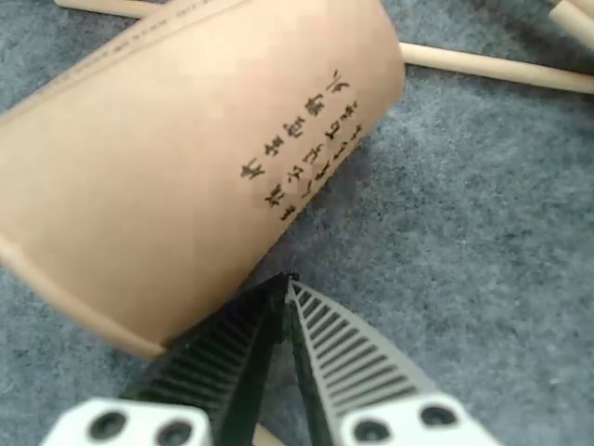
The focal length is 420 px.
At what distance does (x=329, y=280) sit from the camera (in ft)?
0.441

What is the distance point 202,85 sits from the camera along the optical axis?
8.0 cm

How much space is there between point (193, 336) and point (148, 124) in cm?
4.6

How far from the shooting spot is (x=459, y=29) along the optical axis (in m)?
0.136

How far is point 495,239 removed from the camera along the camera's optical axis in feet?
0.421

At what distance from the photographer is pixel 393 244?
0.132m

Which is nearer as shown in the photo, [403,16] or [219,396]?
[219,396]

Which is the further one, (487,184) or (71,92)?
(487,184)

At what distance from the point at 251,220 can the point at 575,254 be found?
99 mm

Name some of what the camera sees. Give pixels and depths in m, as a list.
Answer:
- single chopstick [492, 70]: 0.130 m

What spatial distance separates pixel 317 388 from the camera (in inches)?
3.22

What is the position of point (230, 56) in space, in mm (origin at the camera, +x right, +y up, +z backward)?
(-13, 32, -81)

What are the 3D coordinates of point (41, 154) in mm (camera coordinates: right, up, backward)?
(-45, 12, -75)

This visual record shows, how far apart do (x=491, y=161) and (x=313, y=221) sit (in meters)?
0.058

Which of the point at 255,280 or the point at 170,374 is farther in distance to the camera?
the point at 255,280

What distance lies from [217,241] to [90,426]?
1.51 inches

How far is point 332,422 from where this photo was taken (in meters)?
0.072

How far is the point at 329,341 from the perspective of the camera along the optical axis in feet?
0.307
